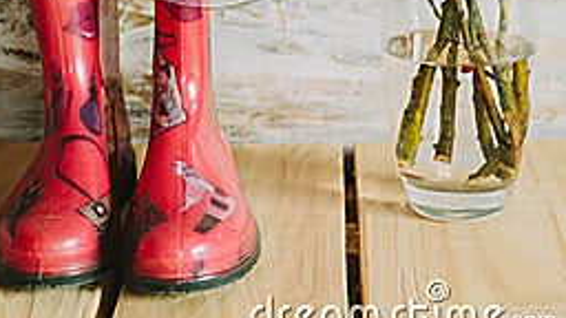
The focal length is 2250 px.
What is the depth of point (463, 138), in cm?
156.3
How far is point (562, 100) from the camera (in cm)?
177.4
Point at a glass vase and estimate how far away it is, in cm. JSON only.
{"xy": [458, 29], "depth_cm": 154.9}
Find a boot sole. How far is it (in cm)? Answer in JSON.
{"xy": [193, 281], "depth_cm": 148.1}
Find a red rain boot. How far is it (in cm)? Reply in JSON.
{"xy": [184, 120], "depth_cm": 152.8}
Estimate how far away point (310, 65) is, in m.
1.774
